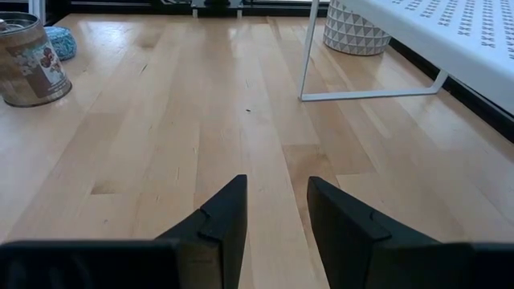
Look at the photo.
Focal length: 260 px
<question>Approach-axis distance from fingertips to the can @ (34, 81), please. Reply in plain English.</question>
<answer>The forward distance from the fingertips along the tool axis to the can @ (34, 81) is 22.3 centimetres.</answer>
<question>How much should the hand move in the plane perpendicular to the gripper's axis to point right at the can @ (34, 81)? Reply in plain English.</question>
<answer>Getting the TCP in line with the can @ (34, 81) takes 27.7 centimetres left and 1.6 centimetres up.</answer>
